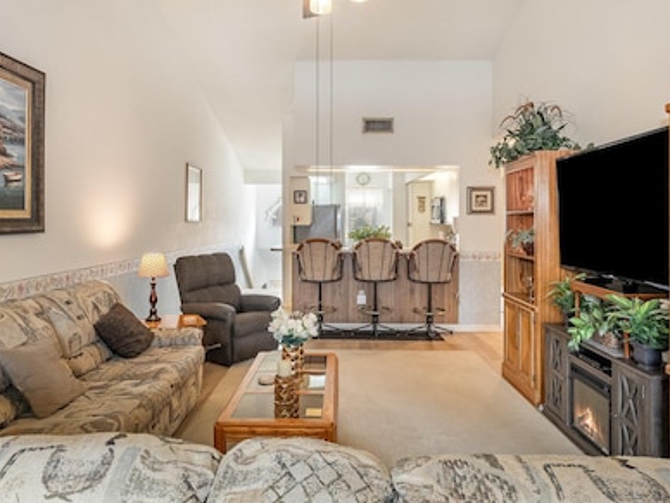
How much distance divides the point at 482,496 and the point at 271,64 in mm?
6227

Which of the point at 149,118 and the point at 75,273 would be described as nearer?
the point at 75,273

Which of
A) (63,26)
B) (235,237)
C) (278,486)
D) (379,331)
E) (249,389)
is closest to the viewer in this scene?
(278,486)

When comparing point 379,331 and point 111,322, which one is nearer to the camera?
point 111,322

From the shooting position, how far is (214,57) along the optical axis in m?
6.05

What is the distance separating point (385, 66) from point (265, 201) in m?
5.24

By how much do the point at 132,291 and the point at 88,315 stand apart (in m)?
1.44

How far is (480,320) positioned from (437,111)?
271 centimetres

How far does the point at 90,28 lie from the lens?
3.75 metres

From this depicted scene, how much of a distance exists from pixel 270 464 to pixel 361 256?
4897mm

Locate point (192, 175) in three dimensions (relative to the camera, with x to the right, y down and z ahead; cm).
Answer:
(-186, -100, 642)

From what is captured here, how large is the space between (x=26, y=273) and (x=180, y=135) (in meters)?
3.19

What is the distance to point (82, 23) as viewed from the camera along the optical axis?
11.9 feet

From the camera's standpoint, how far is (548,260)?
3.70 meters

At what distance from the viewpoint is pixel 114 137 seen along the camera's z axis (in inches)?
167

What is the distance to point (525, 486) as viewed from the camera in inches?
32.4

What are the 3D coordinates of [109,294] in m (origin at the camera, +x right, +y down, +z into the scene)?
(-1.67, 0.31, 3.68)

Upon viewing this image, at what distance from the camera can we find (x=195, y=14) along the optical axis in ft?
16.9

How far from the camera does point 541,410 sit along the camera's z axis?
3.65 metres

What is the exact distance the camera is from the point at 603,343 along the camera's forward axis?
9.61ft

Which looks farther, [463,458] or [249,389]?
[249,389]

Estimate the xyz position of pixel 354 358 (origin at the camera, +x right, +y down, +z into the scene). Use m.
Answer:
(0.19, 1.04, 4.99)

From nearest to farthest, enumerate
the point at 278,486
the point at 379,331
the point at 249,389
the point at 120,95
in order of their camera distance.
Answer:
the point at 278,486 → the point at 249,389 → the point at 120,95 → the point at 379,331
